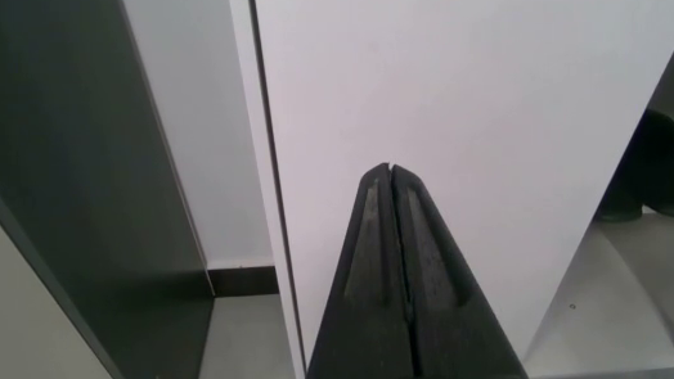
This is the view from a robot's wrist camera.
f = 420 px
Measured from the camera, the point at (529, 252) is 376 mm away.
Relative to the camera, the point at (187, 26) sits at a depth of 516 mm.
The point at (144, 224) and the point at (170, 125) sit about 148 mm from each other.
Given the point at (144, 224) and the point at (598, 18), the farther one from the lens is the point at (144, 224).
